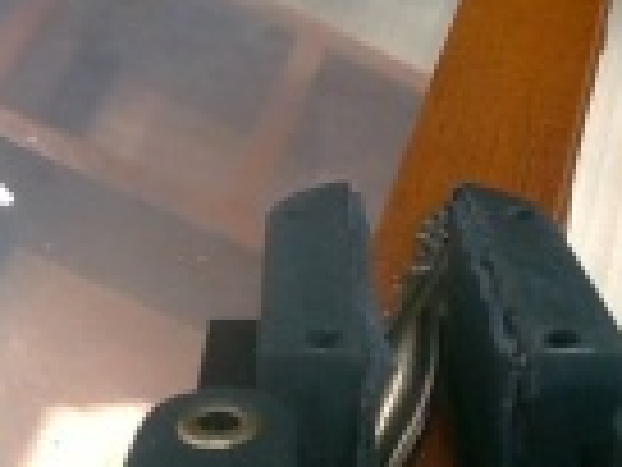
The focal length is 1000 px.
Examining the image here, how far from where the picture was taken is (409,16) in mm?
195

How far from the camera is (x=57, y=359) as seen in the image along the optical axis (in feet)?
0.542

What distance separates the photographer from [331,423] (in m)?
0.079

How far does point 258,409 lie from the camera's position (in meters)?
0.073

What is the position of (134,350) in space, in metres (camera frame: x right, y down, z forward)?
(-0.029, 0.019, 0.165)

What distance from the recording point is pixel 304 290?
0.087 m

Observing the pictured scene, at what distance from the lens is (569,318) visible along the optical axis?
0.266 feet

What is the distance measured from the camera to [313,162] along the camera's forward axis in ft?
0.590

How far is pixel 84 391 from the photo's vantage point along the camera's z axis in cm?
16.2

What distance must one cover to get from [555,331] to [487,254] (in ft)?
0.051

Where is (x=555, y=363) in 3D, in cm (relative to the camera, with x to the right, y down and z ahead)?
(1.9, 1.0, 7.6)

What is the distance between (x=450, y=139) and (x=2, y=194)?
0.277ft

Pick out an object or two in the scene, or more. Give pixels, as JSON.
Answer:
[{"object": "small brass clasp", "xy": [400, 363]}]
